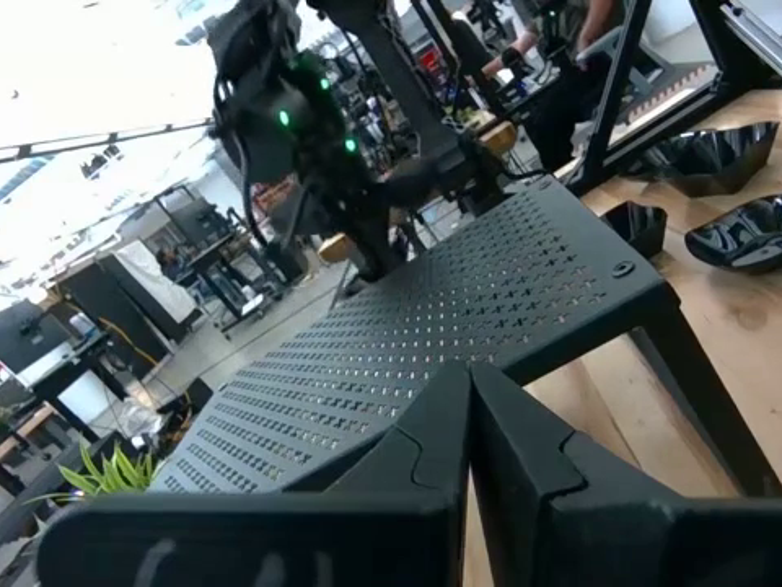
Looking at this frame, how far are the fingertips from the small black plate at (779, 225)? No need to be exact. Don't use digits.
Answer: three hundred sixty-one millimetres
